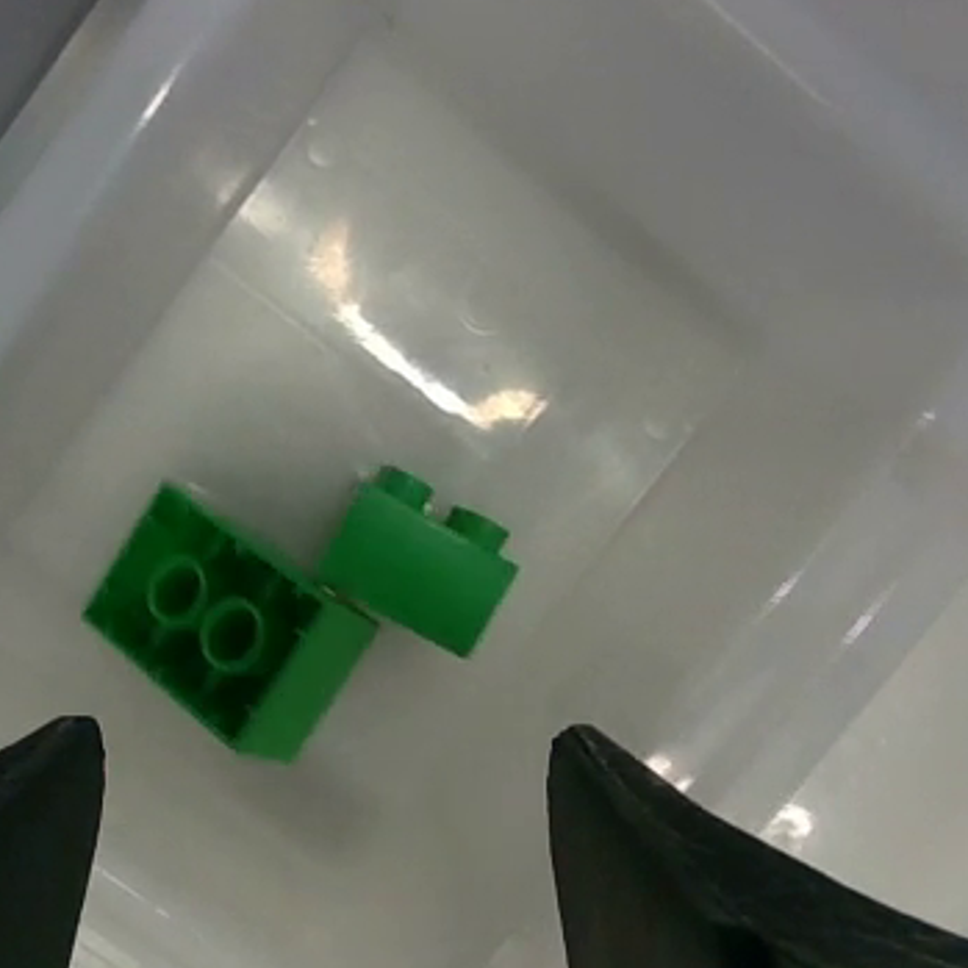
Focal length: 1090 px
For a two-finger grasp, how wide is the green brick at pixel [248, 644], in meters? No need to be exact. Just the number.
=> 0.03
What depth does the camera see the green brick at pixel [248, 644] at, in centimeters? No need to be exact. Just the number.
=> 20
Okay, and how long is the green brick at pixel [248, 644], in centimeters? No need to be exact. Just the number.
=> 5
